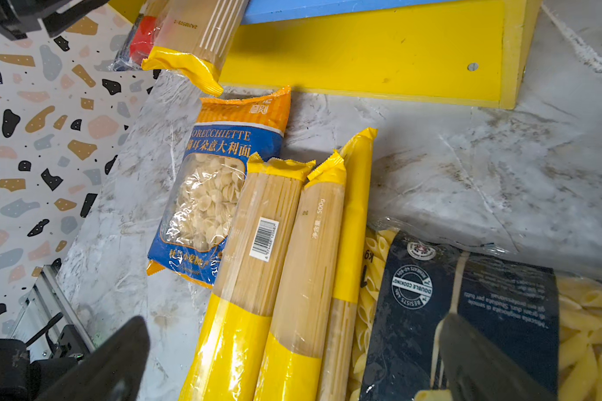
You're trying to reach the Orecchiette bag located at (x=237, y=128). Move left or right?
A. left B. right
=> A
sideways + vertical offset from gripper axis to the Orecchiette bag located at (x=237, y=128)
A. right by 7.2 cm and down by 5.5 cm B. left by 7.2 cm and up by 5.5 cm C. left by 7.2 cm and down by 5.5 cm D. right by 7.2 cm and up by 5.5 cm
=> C
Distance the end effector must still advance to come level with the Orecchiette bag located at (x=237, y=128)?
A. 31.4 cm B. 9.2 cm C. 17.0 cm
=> A
